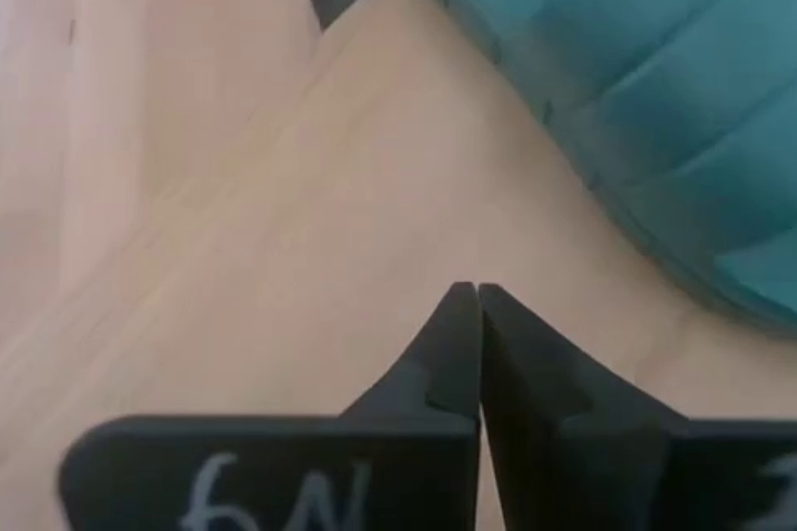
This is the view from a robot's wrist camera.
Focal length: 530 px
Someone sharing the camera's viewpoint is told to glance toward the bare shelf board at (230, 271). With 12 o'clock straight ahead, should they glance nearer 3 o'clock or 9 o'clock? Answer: 9 o'clock
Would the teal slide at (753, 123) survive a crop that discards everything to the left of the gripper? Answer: Yes
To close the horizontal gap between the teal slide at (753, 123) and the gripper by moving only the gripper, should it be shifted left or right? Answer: Right
